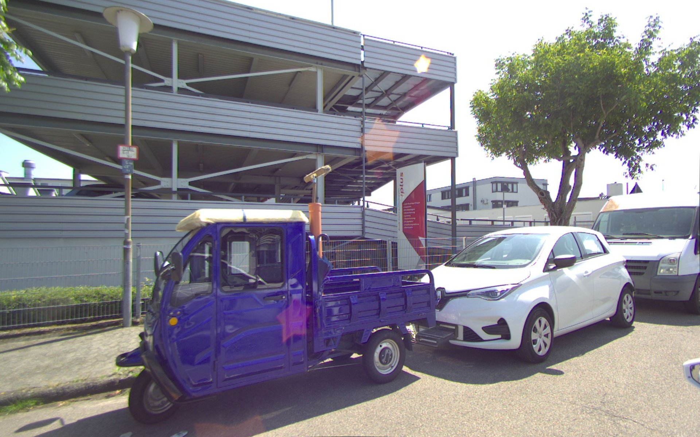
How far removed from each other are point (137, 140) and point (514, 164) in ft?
53.9

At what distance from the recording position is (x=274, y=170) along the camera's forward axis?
17903 mm

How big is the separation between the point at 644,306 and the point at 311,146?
10.0 m

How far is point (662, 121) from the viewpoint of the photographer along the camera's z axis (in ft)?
44.6

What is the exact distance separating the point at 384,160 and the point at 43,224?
39.3 feet

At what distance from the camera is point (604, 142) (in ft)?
47.4

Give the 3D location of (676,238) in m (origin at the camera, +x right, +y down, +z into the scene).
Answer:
(5.84, 0.30, 6.47)

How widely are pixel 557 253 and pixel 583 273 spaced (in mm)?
535

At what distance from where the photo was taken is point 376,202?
1371 centimetres

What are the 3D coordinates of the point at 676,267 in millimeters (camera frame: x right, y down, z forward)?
(5624, 781, 6224)

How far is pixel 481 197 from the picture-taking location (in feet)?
227

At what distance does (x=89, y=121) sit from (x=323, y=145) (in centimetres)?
684

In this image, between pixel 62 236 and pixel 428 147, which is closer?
pixel 62 236

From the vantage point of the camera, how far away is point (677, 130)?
1373cm

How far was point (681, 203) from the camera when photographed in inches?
276

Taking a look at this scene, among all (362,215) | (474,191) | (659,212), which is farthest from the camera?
(474,191)

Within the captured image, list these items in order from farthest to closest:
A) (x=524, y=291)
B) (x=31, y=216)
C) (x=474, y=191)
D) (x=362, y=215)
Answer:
(x=474, y=191)
(x=362, y=215)
(x=31, y=216)
(x=524, y=291)

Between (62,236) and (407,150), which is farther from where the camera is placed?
(407,150)

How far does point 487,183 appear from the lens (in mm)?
68720

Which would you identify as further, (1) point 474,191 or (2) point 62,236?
(1) point 474,191

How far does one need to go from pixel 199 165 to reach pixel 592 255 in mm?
15570

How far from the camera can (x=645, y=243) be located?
6.65 m

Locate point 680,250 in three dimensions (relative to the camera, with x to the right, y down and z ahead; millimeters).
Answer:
(5763, 496, 6316)
